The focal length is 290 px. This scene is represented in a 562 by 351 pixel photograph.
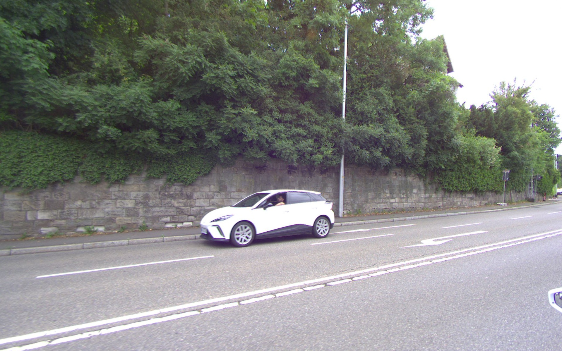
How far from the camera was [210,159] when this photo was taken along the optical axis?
11.1 meters

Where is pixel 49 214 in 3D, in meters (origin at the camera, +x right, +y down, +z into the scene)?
(-7.01, 1.08, 8.66)

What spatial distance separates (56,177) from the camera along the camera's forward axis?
29.0 ft

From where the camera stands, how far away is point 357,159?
14741 mm

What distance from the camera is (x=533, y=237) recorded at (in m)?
7.94

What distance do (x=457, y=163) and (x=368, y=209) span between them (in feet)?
31.2

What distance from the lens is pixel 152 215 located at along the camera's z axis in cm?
1000

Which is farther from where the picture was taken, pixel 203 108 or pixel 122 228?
pixel 203 108

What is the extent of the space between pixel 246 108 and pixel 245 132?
2.63 feet

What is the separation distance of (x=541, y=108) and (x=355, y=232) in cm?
4201

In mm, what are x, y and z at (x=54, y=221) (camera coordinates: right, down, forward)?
(-6902, 1283, 8717)

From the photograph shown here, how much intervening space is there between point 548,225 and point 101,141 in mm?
15636

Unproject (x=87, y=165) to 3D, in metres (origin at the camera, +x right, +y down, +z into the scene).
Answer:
(-6.21, -0.37, 9.13)

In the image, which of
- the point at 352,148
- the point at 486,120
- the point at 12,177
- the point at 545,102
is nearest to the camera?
the point at 12,177

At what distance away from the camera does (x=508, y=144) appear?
25030 millimetres

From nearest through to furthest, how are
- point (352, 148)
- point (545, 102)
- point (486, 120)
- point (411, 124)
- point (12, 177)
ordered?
point (12, 177)
point (352, 148)
point (411, 124)
point (486, 120)
point (545, 102)

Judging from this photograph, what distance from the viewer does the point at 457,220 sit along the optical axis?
11960mm

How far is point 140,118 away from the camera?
31.1ft

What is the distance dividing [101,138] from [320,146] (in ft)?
27.6

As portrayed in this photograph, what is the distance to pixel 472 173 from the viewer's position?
2179 centimetres

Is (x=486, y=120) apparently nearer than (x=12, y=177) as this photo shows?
No

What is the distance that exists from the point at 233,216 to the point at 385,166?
1084cm

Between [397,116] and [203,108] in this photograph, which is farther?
[397,116]
